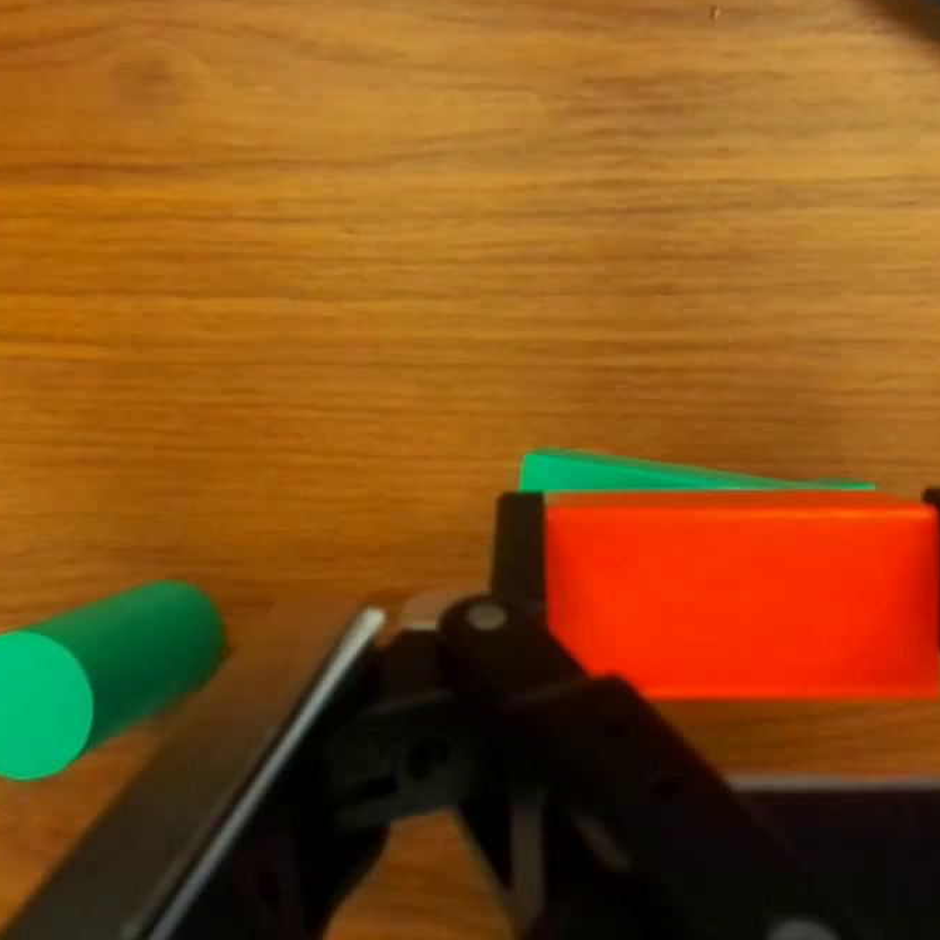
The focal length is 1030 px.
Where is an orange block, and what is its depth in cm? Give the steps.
Position in the image: (723, 592)
Opposite edges: (742, 494), (743, 697)
Apparent size = √((743 − 742)² + (697 − 494)²) = 203 px
Real size ≈ 3.1 cm
Distance from the camera = focal length × real size / apparent size = 1030 × 3.1 / 203 = 15.7 cm
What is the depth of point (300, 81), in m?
0.26
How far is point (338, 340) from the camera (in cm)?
26.1
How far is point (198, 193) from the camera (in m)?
0.26
